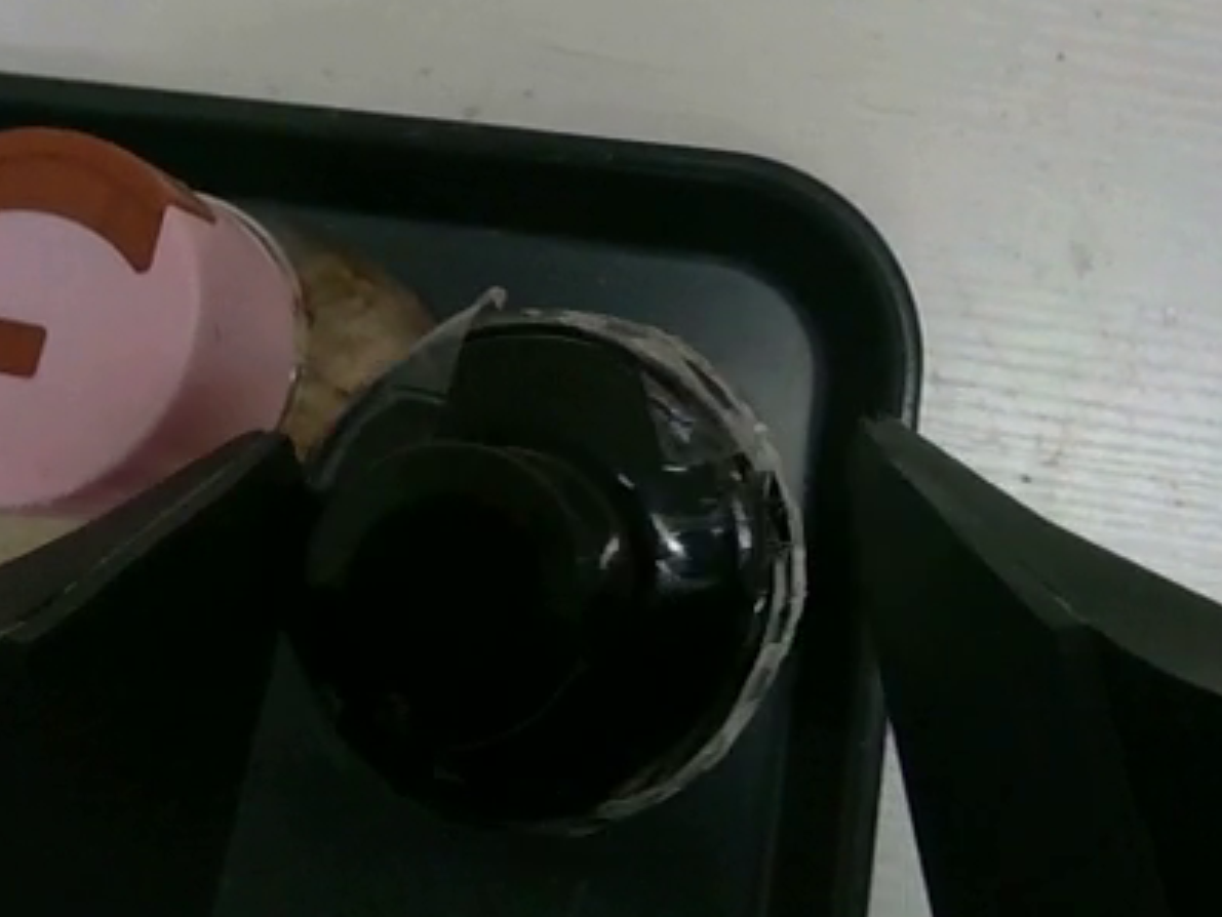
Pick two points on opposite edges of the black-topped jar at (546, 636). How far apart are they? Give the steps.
True size ~ 5.4 cm
Edge pixels: (527, 823), (579, 315)
Size in pixels = sqrt((579 - 527)**2 + (823 - 315)**2) = 511 px
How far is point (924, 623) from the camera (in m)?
0.118
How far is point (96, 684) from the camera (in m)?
0.095
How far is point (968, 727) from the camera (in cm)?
10.3
